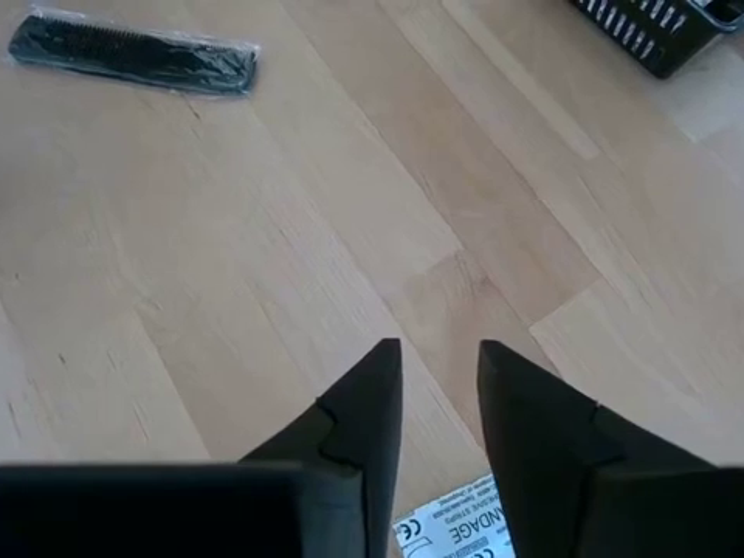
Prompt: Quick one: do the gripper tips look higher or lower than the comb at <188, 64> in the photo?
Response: lower

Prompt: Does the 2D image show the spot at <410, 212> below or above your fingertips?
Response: above

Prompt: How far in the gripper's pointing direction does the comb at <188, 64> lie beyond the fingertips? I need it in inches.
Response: around 7.5in

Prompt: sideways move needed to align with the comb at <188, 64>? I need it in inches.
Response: left 4.8in

